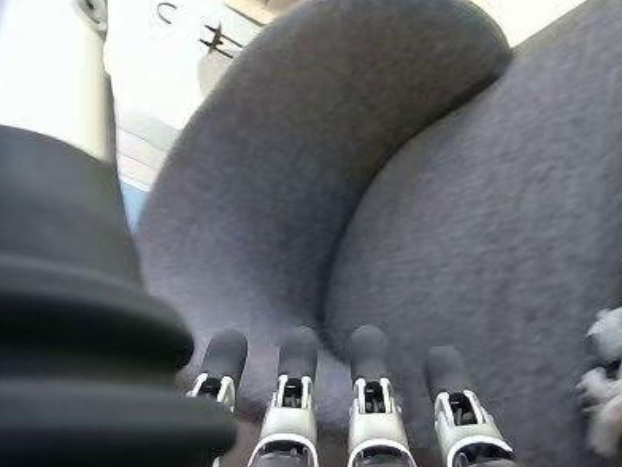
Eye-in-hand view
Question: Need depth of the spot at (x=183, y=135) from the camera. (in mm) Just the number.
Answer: 993

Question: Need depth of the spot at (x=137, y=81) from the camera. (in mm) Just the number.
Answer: 1825

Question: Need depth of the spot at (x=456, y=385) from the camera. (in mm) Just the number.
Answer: 133

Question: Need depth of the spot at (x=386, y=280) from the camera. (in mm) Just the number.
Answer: 731

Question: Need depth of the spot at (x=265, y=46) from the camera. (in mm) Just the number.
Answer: 890

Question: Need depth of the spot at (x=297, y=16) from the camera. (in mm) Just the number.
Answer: 831

